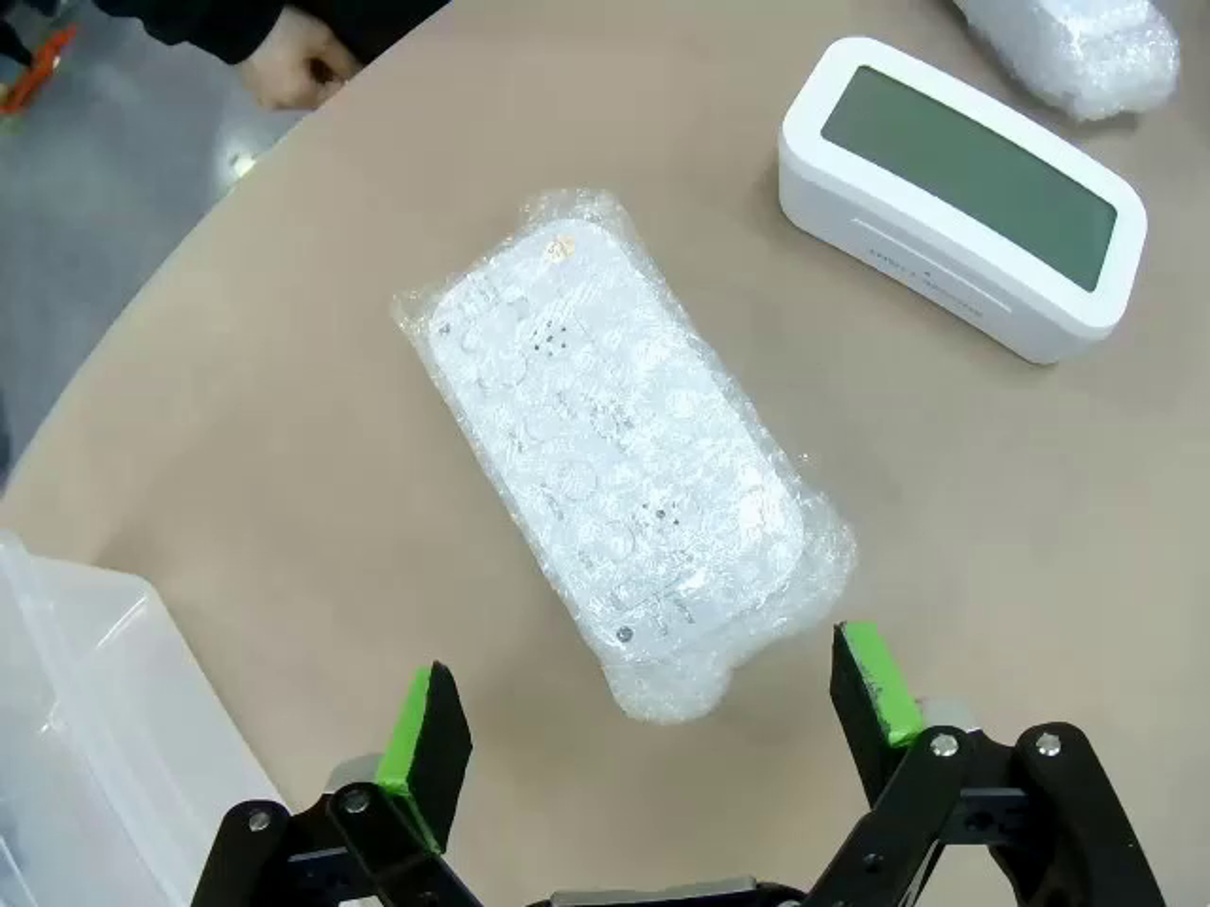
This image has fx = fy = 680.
the bubble-wrapped clock at pixel (617, 456)_width - 7.6 cm.
the bubble-wrapped clock at pixel (617, 456) span - 15.1 cm.
the bubble-wrapped clock at pixel (617, 456) distance from viewpoint - 19.8 cm.
